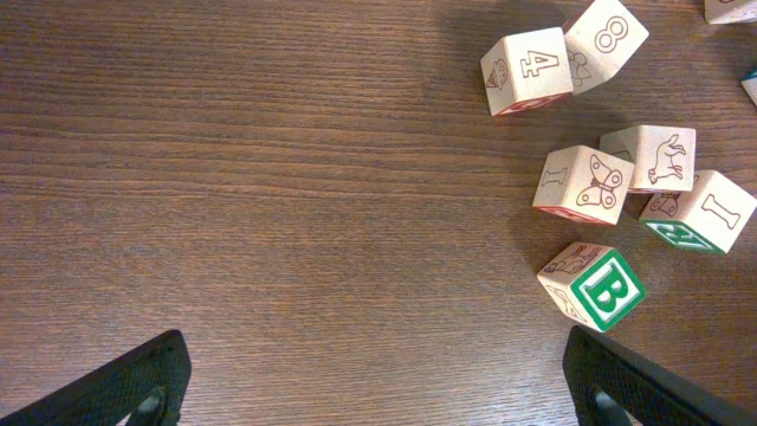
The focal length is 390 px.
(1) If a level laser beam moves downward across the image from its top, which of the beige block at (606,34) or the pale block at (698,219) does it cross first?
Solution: the beige block
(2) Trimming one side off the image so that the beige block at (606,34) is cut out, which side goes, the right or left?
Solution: right
